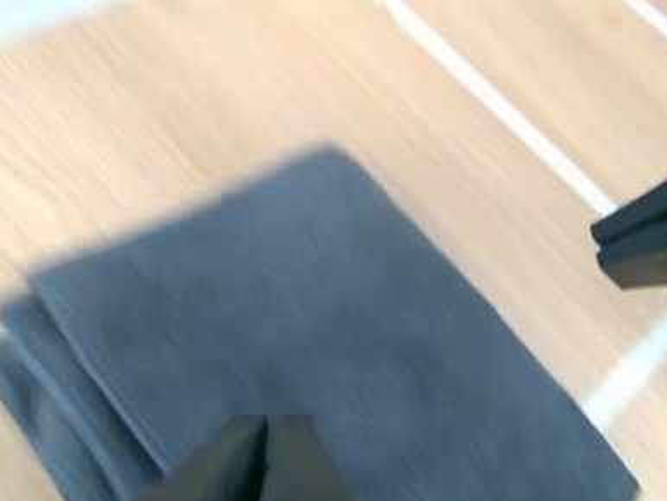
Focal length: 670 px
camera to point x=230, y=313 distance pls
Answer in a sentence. Seen from the camera, point x=230, y=313 lies at a depth of 24.6 centimetres.
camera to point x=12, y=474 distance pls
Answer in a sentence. Seen from the camera, point x=12, y=474 lies at a depth of 21.9 centimetres.
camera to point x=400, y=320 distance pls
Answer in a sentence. Seen from the camera, point x=400, y=320 lies at a depth of 26.9 centimetres.
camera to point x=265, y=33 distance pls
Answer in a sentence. Seen from the camera, point x=265, y=33 lies at a depth of 34.0 centimetres.
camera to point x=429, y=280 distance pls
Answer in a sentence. Seen from the camera, point x=429, y=280 lies at a depth of 28.2 centimetres.
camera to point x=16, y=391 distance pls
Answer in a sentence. Seen from the camera, point x=16, y=391 lies at a depth of 21.9 centimetres.
